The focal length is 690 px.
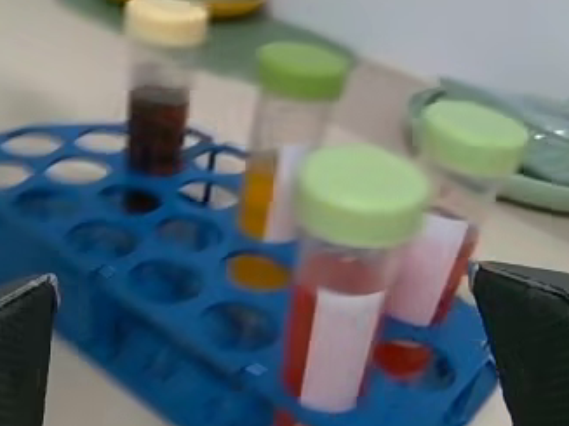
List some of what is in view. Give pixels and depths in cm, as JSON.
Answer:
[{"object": "green cap", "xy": [362, 199], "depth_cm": 17.2}]

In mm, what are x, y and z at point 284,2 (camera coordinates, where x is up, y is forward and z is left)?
(218, 747, 2)

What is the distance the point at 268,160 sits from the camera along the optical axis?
26.9 centimetres

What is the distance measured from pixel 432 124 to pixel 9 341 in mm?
176

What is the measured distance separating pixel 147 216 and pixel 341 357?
0.12 metres

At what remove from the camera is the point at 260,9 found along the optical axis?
769 millimetres

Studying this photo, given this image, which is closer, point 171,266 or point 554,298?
point 554,298

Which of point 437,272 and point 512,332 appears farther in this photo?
point 437,272

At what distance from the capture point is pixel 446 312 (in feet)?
0.84

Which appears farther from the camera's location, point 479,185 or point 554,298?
point 479,185

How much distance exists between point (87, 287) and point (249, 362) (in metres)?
0.07

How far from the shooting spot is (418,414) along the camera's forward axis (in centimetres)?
21.4

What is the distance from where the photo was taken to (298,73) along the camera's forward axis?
0.821ft

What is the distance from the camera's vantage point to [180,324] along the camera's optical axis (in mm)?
226

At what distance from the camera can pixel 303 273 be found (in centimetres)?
18.8

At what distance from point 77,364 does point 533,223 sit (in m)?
0.32

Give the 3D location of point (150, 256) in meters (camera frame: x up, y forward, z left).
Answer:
(-0.016, 0.255, 0.051)

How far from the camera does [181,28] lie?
288mm
